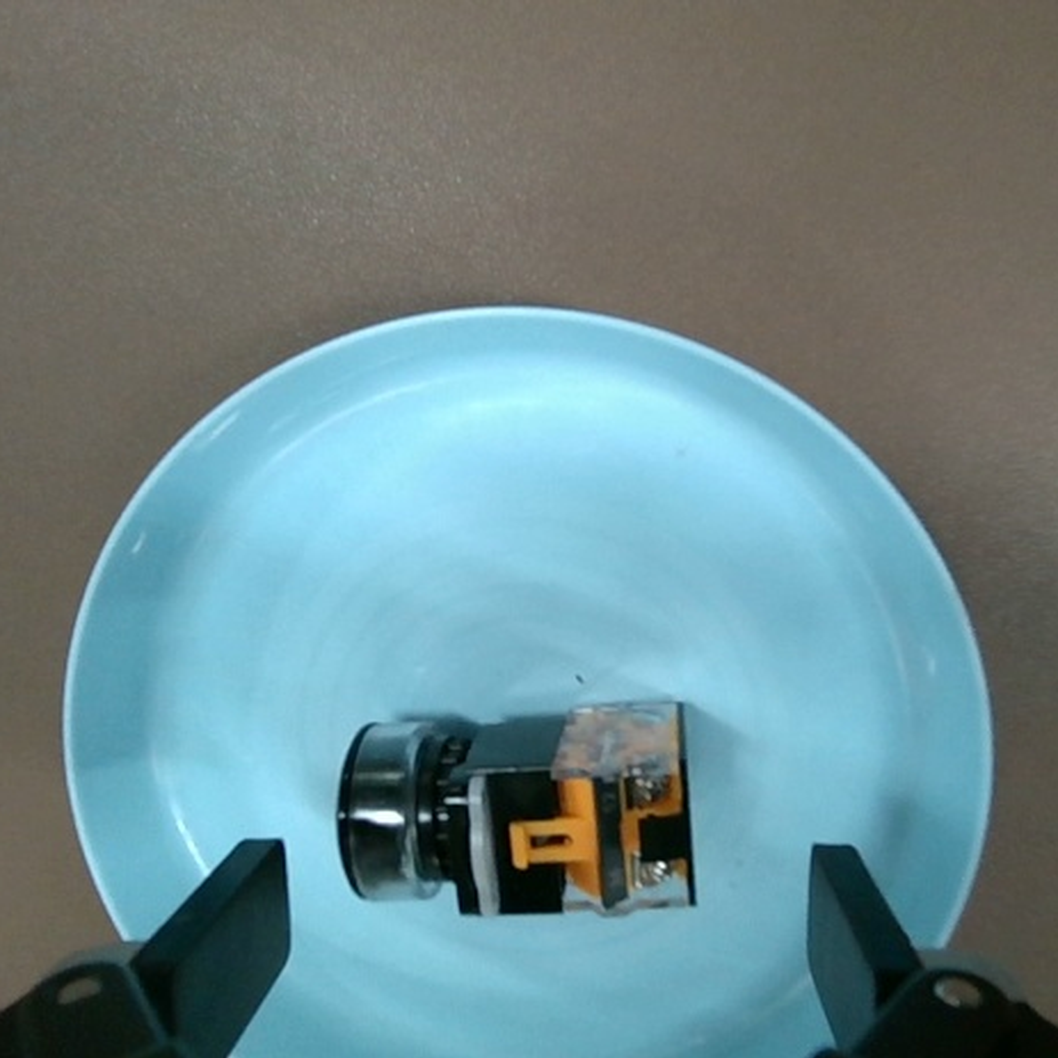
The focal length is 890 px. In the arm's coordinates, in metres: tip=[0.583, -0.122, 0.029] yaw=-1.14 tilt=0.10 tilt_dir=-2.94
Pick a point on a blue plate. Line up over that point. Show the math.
Blue plate: at (483, 513)
Spot straight below the gripper: (548, 893)
Gap right in the image ~ -0.014 m
Gap up in the image ~ 0.068 m
Image right, in the arm's axes = (cos(yaw), sin(yaw)) = (cos(-1.14), sin(-1.14)) = (0.418, -0.909)
Image up, in the arm's axes = (-sin(yaw), cos(yaw)) = (0.909, 0.418)
Move = gap right * image right + gap up * image up = -0.014 * (0.418, -0.909) + 0.068 * (0.909, 0.418) = (0.056, 0.041) m
Target = tip + move = (0.583, -0.122) + (0.056, 0.041) = (0.639, -0.081) m
Distance to move = sqrt(0.056**2 + 0.041**2) = 0.069 m
Already lined up (within 0.02 m)? 0.069 >= 0.02, so no
